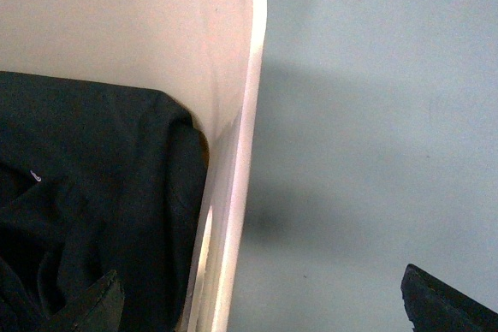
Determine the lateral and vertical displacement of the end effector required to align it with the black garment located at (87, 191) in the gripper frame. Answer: 9.4 centimeters left; 3.0 centimeters down
